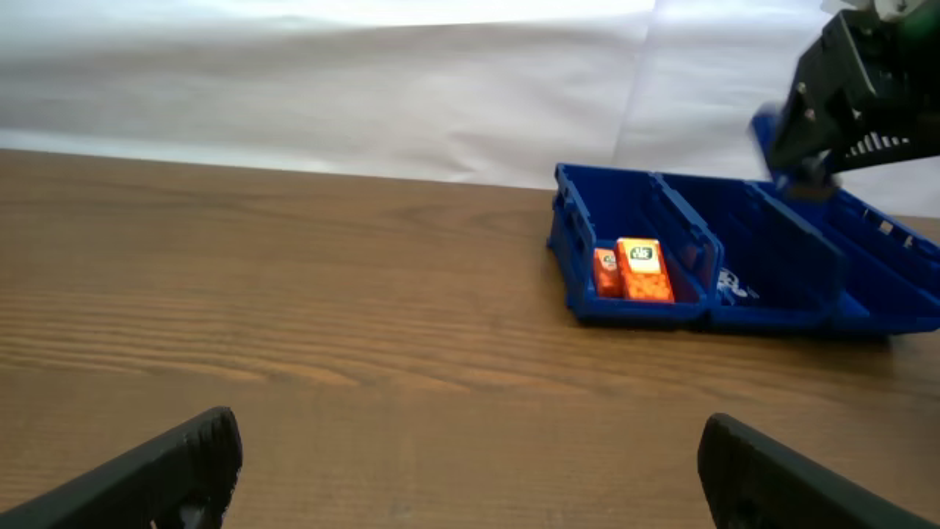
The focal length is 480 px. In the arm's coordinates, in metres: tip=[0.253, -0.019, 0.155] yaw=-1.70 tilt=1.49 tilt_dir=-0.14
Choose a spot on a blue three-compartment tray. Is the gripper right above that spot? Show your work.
Blue three-compartment tray: at (833, 265)
Where the gripper would land: below the image
Offset right in the image ~ 0.284 m
Offset up in the image ~ 0.268 m
Image right, in the arm's axes = (cos(yaw), sin(yaw)) = (cos(-1.70), sin(-1.70)) = (-0.129, -0.992)
Image up, in the arm's axes = (-sin(yaw), cos(yaw)) = (0.992, -0.129)
Move = offset right * image right + offset up * image up = 0.284 * (-0.129, -0.992) + 0.268 * (0.992, -0.129) = (0.229, -0.316) m
Target = tip + move = (0.253, -0.019) + (0.229, -0.316) = (0.482, -0.335) m
Distance to move = sqrt(0.229**2 + (-0.316)**2) = 0.390 m
Lined up (within 0.02 m)? 0.390 >= 0.02, so no
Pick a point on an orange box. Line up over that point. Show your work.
Orange box: at (644, 274)
Where the gripper would land: below the image
Offset right in the image ~ 0.144 m
Offset up in the image ~ 0.271 m
Image right, in the arm's axes = (cos(yaw), sin(yaw)) = (cos(-1.70), sin(-1.70)) = (-0.129, -0.992)
Image up, in the arm's axes = (-sin(yaw), cos(yaw)) = (0.992, -0.129)
Move = offset right * image right + offset up * image up = 0.144 * (-0.129, -0.992) + 0.271 * (0.992, -0.129) = (0.250, -0.178) m
Target = tip + move = (0.253, -0.019) + (0.250, -0.178) = (0.503, -0.197) m
Distance to move = sqrt(0.250**2 + (-0.178)**2) = 0.307 m
Lined up before moving (within 0.02 m)? 0.307 >= 0.02, so no
